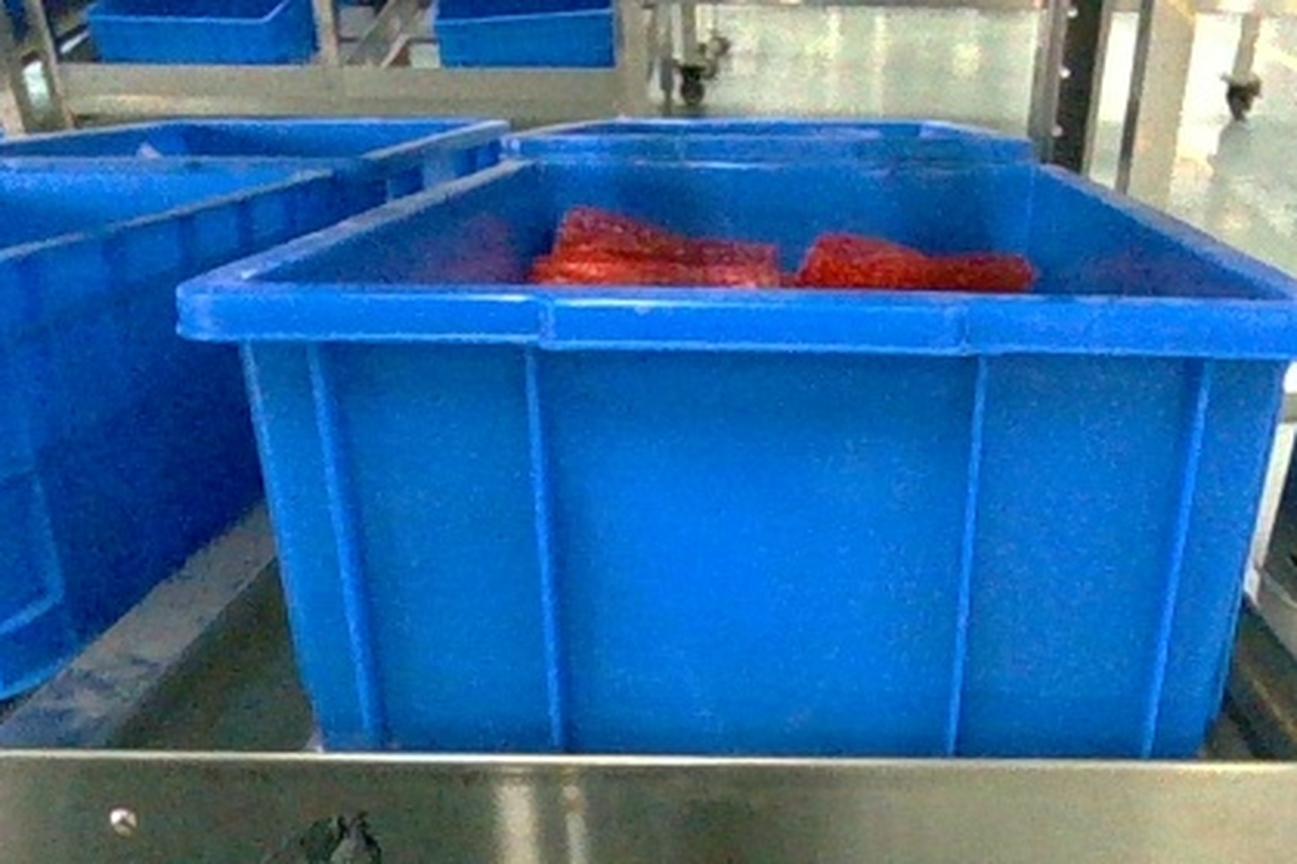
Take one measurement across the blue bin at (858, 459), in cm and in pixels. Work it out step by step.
Actual span ≈ 31.2 cm
Edge pixels: (265, 451), (1265, 465)
Span in pixels = √((1265 - 265)² + (465 - 451)²) = 1000 px
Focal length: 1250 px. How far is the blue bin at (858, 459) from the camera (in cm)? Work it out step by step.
Depth = focal length · actual span / span in pixels = 1250 · 31.2 / 1000 = 39.0 cm
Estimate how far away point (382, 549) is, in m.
0.40
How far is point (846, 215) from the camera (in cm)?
80.2
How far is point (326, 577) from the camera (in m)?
0.41
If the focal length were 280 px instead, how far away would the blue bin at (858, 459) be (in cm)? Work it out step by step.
Depth = focal length · actual span / span in pixels = 280 · 31.2 / 1000 = 8.7 cm
